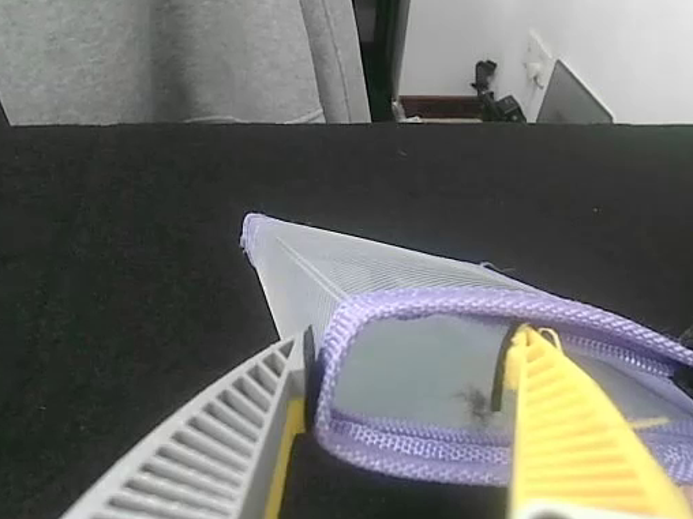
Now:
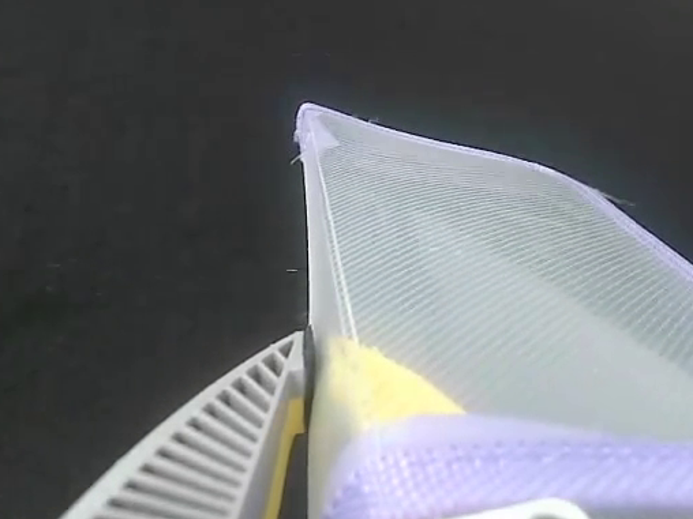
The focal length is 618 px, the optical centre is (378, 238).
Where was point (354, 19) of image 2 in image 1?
[295, 203]
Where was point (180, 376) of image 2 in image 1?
hidden
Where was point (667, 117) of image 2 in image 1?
[565, 248]
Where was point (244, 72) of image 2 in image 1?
[204, 249]
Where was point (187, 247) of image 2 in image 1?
[155, 390]
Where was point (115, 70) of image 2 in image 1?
[91, 257]
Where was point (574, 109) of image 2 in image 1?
[487, 250]
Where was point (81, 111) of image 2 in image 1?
[60, 291]
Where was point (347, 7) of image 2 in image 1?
[288, 195]
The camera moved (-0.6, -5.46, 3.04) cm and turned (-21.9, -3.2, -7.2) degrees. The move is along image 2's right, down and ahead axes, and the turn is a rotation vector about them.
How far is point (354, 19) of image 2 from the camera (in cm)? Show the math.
In image 1: (295, 203)
Lens distortion: small
Corrected for the turn = (295, 203) rotated by (21.9, 3.2, 7.2) degrees = (345, -60)
Parallax in y = -60 − 19 = -79 px
Pixels from centre = -60 − 238 = -298 px
Depth = (focal length × move down − pixels from centre × move ahead) / parallax = (618 × (-5.46) − (-298) × 3.04) / (-79) = (-3374.28 − (-905.92)) / (-79) = -2468.36 / (-79) = 31.2 cm
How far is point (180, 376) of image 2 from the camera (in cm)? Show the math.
In image 1: hidden, so can't triangulate
Estimated depth ≈ 22.4 cm
